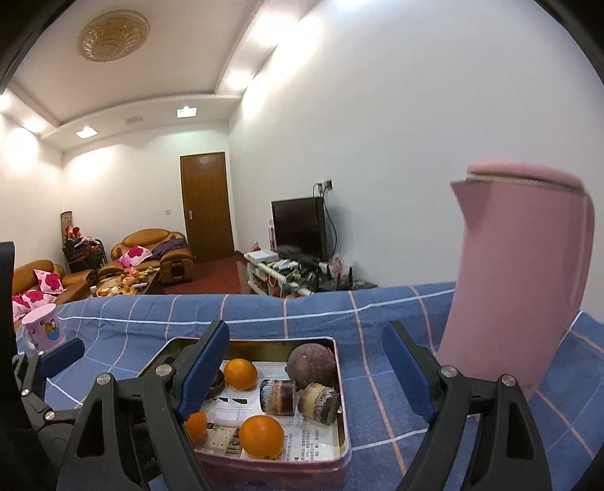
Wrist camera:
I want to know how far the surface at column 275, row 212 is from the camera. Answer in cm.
Maybe 212.4 cm.
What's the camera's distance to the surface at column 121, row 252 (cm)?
294.7 cm from the camera.
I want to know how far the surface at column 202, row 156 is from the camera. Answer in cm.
Estimated at 384.6 cm.
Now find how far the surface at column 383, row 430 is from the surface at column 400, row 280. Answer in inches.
They're about 46.0 in apart.
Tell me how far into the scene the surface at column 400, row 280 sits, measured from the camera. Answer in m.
It's 1.224 m away.
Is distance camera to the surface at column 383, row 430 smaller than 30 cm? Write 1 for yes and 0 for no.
1
